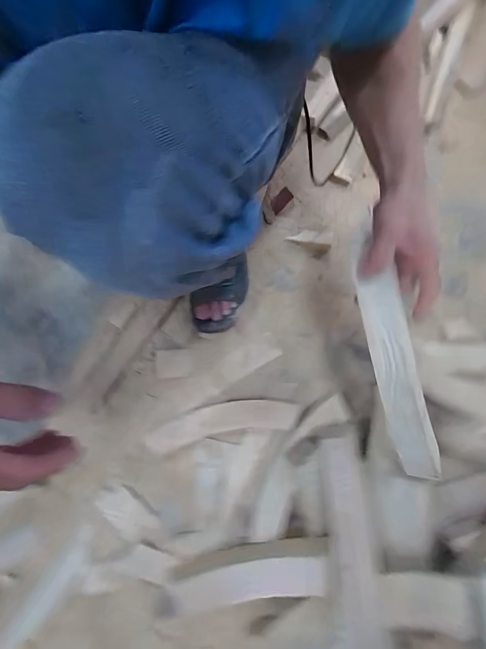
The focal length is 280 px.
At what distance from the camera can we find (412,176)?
11.57 inches

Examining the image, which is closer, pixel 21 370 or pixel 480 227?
pixel 21 370

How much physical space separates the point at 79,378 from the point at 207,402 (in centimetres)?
24.1

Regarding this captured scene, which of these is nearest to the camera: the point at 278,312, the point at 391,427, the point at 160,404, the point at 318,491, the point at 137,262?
the point at 137,262

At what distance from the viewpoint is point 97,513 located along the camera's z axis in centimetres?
45.0

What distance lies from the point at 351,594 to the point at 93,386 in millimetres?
481

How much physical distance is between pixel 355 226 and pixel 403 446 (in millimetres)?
441

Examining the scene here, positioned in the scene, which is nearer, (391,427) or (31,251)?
(391,427)

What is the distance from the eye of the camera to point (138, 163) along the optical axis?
0.12m

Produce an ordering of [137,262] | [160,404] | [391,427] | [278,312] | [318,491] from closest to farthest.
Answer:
[137,262]
[391,427]
[318,491]
[160,404]
[278,312]

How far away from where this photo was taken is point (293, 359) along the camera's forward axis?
533 mm

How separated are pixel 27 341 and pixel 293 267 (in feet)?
1.76

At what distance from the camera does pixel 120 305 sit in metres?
0.54

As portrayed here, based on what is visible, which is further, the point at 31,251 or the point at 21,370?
the point at 31,251

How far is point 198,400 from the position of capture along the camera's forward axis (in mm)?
498

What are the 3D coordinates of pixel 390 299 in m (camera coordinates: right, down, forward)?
(0.172, -0.029, 0.322)

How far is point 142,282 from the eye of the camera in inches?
6.06

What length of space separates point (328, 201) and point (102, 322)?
53.4cm

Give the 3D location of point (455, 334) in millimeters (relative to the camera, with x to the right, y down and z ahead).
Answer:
(411, 19, 534)

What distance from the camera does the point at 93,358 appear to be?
0.52 m

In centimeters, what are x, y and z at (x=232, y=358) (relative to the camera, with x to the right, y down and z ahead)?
(-1.9, 6.3, 52.3)

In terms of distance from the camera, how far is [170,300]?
0.54 metres

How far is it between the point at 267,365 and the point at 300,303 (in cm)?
14.6
